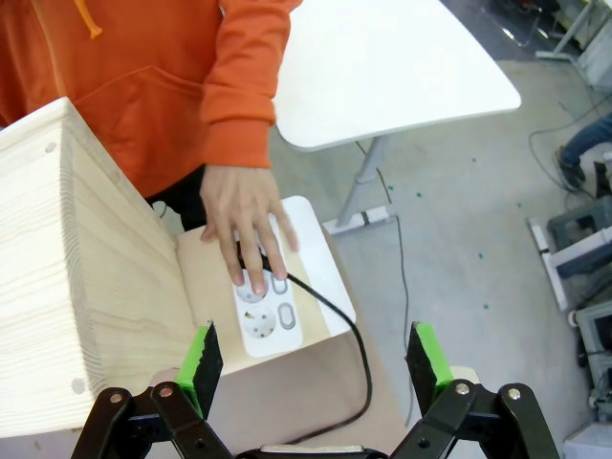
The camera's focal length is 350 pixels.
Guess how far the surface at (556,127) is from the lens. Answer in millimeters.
Depth: 1871 millimeters.
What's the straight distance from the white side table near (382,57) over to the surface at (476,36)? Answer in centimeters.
Roughly 214.6 centimeters in a straight line.
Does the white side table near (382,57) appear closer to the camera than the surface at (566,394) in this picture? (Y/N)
Y
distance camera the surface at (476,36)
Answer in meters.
The surface at (476,36) sits about 2.108 meters away.
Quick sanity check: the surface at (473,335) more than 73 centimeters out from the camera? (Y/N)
Y
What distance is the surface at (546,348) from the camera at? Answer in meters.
Somewhere near 1.361 meters.
